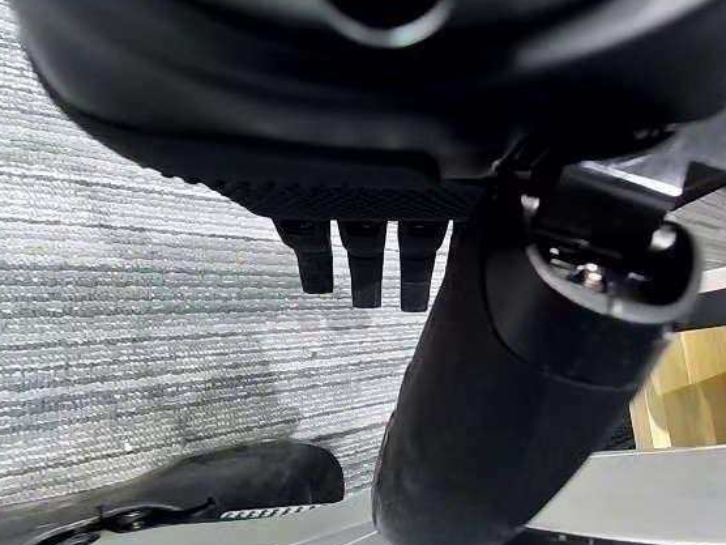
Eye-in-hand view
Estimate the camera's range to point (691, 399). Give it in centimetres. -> 27.5 centimeters
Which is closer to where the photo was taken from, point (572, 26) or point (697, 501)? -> point (572, 26)
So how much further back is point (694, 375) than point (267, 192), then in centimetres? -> 20.4 centimeters
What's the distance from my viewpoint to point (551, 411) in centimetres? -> 6.0 centimeters
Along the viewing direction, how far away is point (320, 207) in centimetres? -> 7.7 centimeters
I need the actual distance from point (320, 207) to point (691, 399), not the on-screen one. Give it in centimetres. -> 34.5 centimeters
